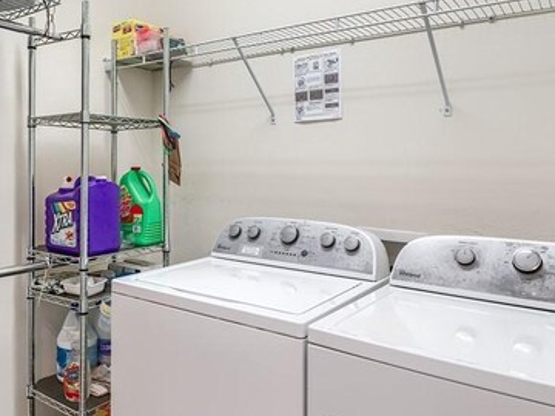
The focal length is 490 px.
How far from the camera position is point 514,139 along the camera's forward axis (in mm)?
1681

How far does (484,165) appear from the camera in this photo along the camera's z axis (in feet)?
5.68

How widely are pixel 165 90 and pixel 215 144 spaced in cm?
37

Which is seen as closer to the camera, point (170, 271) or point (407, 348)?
point (407, 348)

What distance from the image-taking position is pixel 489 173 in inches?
68.0

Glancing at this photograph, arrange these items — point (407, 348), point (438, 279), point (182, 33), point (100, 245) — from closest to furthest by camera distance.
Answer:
1. point (407, 348)
2. point (438, 279)
3. point (100, 245)
4. point (182, 33)

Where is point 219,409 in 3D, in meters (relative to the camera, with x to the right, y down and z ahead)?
(-0.15, 0.49, 1.24)

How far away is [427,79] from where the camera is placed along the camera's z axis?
5.90 feet

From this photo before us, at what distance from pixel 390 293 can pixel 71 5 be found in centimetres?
178

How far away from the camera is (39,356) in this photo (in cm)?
203

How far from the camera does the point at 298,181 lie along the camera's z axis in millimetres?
2092

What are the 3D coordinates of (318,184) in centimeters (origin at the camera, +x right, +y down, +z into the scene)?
(16, -10, 205)

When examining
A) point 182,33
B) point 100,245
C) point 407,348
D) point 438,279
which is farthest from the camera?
point 182,33

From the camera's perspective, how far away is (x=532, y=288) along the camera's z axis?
1.38 meters

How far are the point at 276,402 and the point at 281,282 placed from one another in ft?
1.37

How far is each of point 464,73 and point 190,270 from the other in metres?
1.15

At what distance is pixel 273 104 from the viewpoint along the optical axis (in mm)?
2128

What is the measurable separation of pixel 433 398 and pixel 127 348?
839mm

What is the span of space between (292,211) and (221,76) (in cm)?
74

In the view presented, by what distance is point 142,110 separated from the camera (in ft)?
8.06

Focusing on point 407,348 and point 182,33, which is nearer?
point 407,348

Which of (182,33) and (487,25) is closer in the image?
(487,25)

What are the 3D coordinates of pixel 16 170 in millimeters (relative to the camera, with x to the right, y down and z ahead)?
(-1080, -153, 1874)
